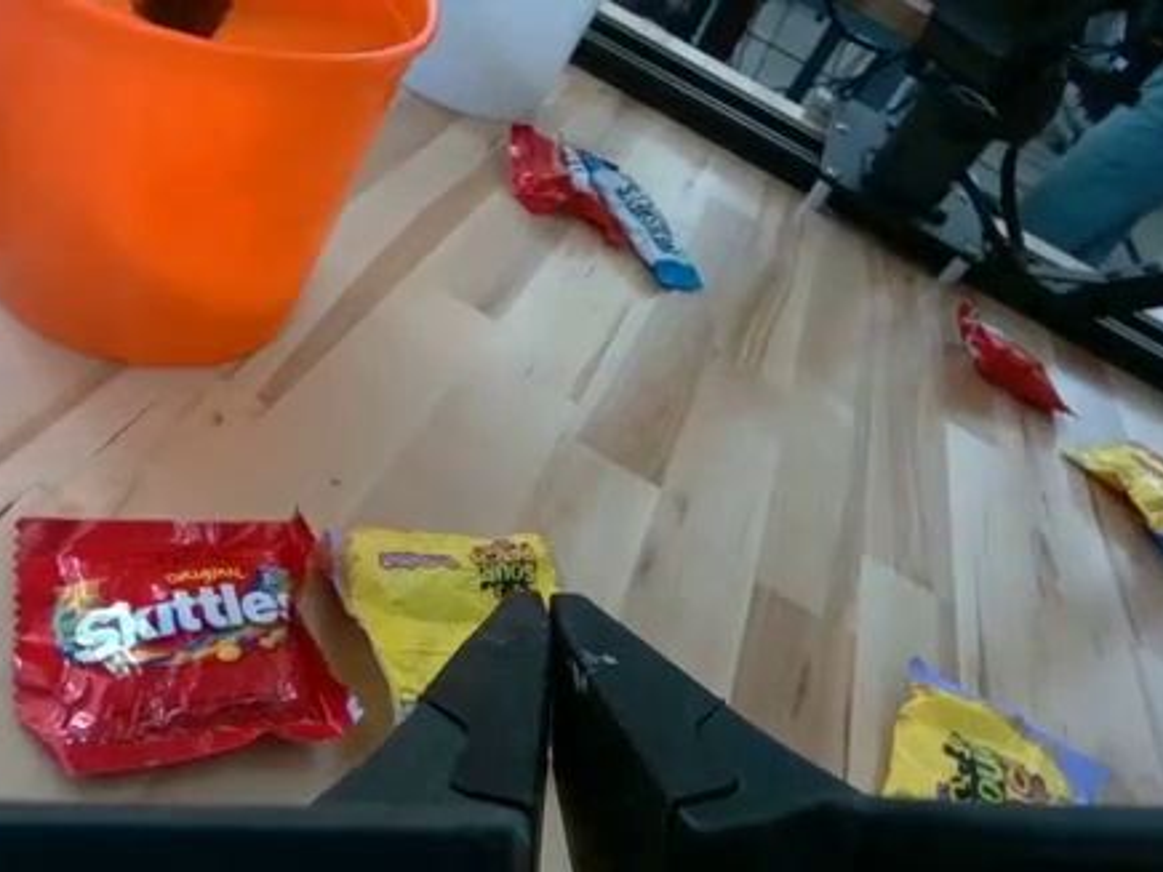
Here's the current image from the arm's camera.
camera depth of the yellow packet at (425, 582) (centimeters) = 25.0
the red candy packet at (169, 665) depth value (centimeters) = 20.8
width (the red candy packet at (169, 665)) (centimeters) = 7.1
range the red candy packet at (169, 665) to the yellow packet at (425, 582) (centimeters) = 7.5
